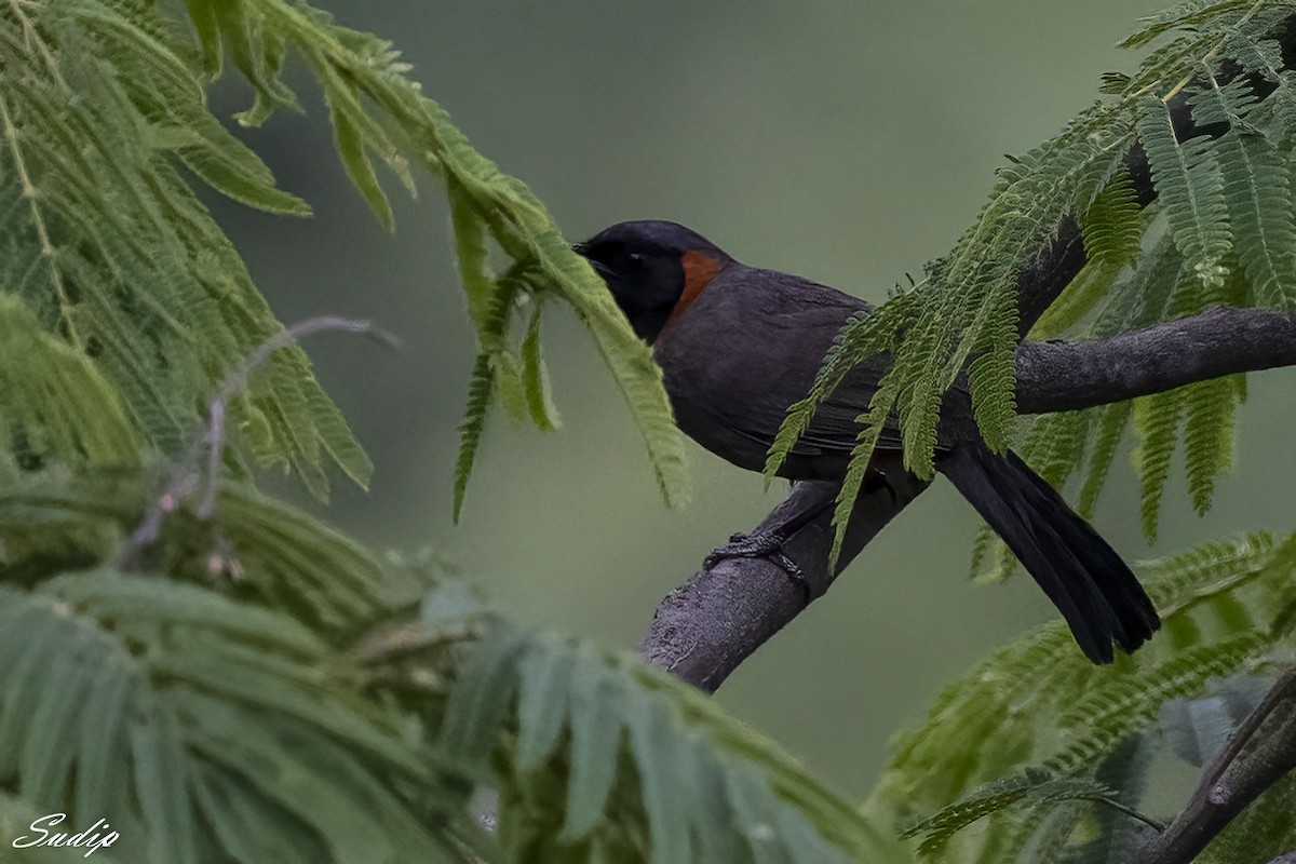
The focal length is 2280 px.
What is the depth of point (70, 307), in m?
0.447
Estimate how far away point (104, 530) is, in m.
0.386
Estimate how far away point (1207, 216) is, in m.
0.492
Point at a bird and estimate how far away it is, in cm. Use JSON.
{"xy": [775, 365], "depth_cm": 74.5}
